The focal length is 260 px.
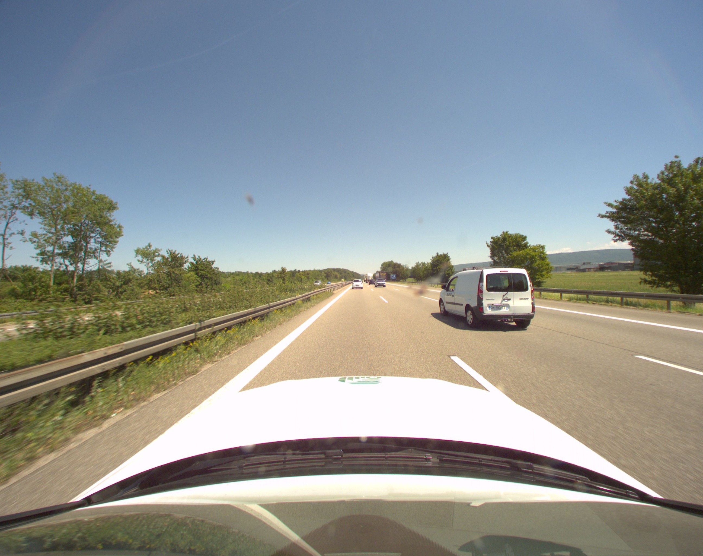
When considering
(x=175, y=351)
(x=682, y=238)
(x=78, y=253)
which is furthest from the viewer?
(x=78, y=253)

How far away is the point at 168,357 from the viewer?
14.7ft

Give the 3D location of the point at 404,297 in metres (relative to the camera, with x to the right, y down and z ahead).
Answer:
(3.92, 1.66, 21.46)

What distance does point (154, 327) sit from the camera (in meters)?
4.57

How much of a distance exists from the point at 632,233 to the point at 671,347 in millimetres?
17639

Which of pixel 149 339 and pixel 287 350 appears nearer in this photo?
pixel 149 339

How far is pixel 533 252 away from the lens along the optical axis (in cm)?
2876

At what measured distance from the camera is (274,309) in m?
10.00

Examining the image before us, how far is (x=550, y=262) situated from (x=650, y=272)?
41.7 ft

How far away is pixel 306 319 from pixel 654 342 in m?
9.66

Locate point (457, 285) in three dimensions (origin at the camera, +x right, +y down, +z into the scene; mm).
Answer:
(3566, 327, 9275)

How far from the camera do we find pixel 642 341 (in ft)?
20.0

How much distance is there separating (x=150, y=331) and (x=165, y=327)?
45 cm

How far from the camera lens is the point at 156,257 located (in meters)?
34.3

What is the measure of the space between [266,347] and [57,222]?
33.7m

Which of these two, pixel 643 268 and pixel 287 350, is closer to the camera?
pixel 287 350

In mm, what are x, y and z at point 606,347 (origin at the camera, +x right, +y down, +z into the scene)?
(5263, 1484, 5537)

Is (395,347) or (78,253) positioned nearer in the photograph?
(395,347)

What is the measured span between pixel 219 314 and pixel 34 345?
114 inches

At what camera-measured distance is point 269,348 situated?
19.2 ft

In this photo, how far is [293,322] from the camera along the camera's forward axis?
31.6 feet

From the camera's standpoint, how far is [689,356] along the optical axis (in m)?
4.90

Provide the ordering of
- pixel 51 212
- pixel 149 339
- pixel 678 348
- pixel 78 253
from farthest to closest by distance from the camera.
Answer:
pixel 78 253, pixel 51 212, pixel 678 348, pixel 149 339
